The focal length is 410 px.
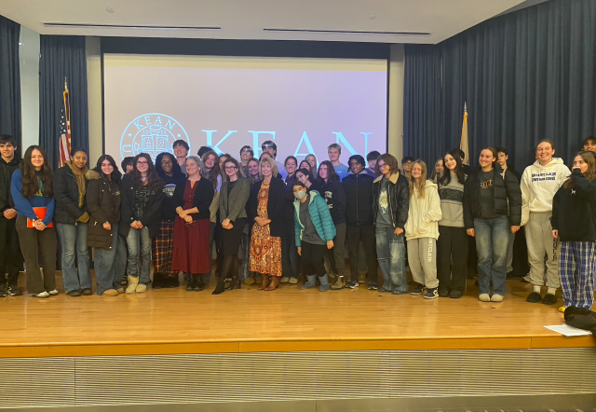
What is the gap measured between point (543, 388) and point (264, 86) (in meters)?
4.97

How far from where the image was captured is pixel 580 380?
2.88 meters

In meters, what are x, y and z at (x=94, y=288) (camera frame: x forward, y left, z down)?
(4.47, 2.23, 0.90)

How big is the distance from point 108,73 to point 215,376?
4.96 metres

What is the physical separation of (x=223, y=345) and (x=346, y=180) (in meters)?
2.39

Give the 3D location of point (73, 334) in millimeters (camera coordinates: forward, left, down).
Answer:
(2926, 1609, 916)

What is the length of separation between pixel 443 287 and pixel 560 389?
144 centimetres

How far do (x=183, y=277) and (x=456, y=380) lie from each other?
3.29 metres

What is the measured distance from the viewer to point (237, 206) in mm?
4297

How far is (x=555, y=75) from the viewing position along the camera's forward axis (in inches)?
188

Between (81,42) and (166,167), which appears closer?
(166,167)

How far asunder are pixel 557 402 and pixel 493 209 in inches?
67.2

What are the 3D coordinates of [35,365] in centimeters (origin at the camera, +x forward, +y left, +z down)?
(270, 173, 106)

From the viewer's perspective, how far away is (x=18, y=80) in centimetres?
547

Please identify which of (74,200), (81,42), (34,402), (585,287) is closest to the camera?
(34,402)

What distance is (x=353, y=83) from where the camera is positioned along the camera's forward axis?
6195 millimetres

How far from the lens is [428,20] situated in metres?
5.11

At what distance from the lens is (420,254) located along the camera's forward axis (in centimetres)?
416

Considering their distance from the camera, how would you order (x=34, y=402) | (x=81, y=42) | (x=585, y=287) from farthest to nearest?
(x=81, y=42) → (x=585, y=287) → (x=34, y=402)

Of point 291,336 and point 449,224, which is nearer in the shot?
point 291,336

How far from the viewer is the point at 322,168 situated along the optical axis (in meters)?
4.55

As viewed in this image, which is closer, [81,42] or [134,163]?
[134,163]

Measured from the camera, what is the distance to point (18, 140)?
5457 mm
